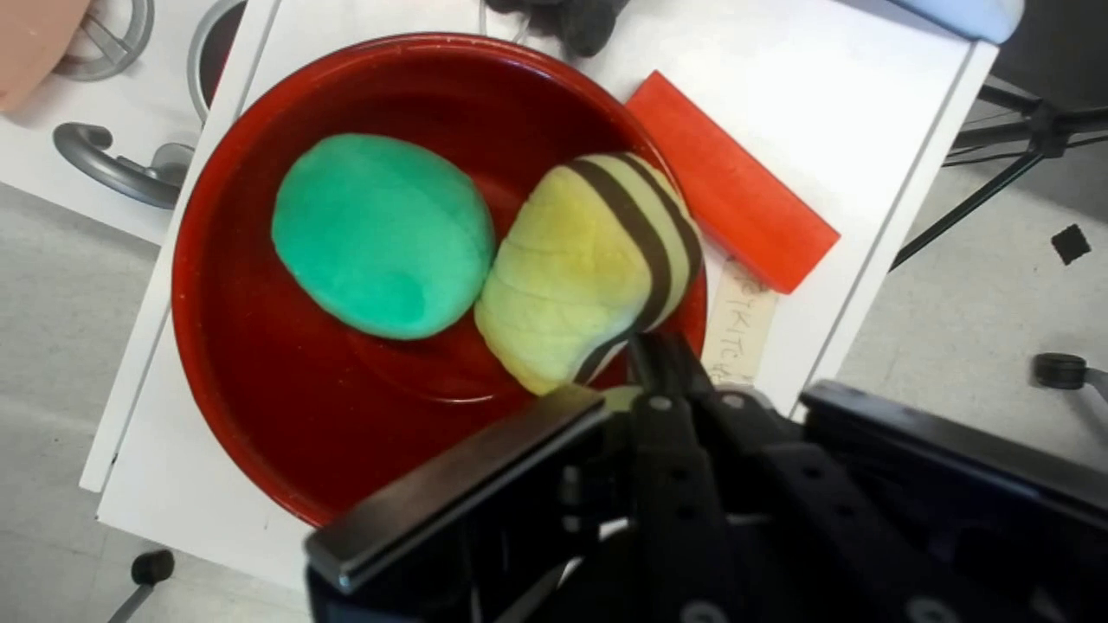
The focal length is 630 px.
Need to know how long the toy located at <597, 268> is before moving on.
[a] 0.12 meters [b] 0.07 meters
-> [b]
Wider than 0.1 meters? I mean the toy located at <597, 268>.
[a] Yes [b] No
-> [b]
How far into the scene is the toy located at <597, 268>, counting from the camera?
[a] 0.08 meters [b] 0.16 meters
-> [b]
